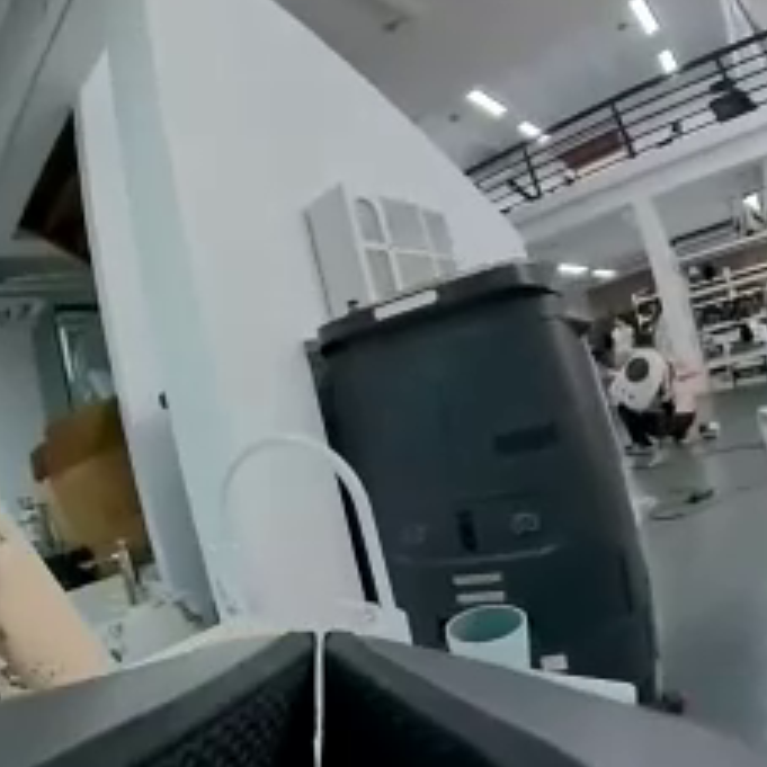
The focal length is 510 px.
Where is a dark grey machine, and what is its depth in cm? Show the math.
Position in the image: (464, 403)
Opposite edges: (382, 545), (619, 467)
Span in the image = sqrt((619 - 382)**2 + (545 - 467)**2) = 250 px
True span ~ 50.0 cm
Depth = focal length * true span / span in the image = 510 * 50.0 / 250 = 102.0 cm
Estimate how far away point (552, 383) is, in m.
0.879
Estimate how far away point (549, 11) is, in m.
4.602
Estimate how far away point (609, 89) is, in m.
4.905
